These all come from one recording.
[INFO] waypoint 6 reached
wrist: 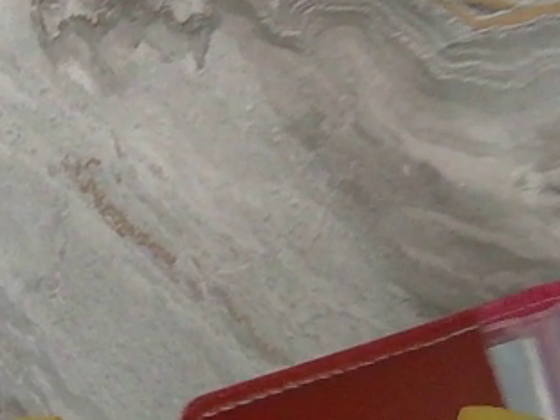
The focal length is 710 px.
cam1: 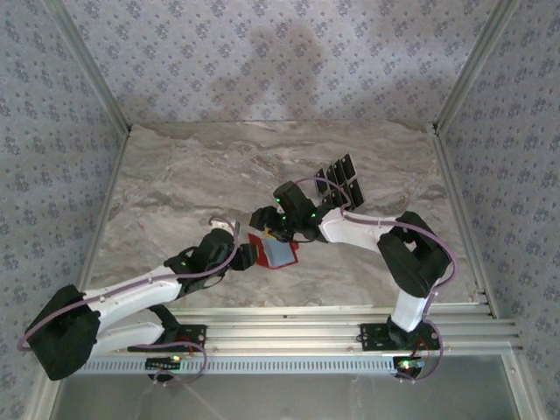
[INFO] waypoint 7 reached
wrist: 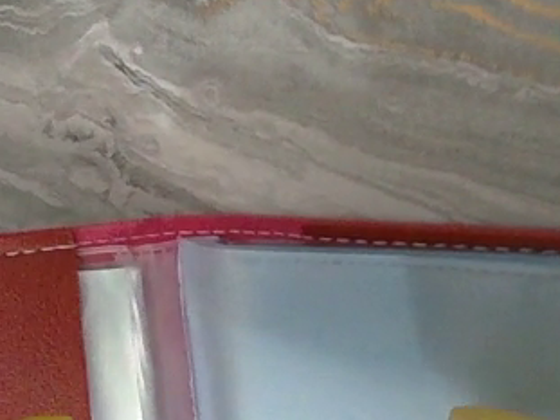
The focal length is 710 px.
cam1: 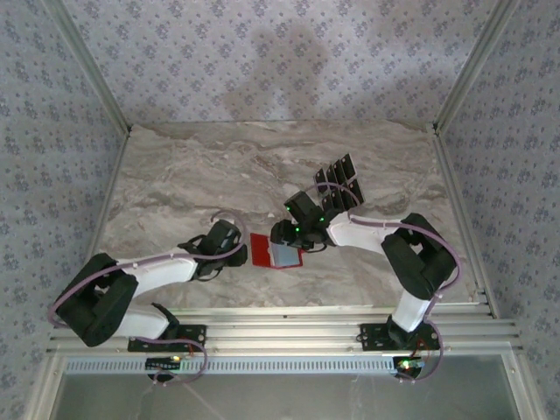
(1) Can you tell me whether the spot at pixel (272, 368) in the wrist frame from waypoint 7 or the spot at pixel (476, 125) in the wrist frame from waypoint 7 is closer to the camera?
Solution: the spot at pixel (476, 125) in the wrist frame from waypoint 7
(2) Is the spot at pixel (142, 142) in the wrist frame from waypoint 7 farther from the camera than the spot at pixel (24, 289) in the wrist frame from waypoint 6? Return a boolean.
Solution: false
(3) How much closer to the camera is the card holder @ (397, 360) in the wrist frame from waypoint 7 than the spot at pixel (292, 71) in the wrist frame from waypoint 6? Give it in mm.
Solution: 67mm
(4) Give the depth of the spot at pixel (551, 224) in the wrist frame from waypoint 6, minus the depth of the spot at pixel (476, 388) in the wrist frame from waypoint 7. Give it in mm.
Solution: 34mm
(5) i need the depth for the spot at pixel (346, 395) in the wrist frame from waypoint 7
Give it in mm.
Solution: 115mm
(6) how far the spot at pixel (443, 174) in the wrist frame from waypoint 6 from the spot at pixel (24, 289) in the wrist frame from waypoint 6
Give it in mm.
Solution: 236mm
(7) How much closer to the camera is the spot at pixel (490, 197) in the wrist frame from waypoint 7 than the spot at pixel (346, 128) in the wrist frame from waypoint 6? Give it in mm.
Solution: 68mm
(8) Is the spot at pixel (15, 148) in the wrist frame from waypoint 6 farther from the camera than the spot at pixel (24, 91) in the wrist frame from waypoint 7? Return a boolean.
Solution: true
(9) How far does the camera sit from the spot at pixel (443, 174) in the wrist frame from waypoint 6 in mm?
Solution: 154mm
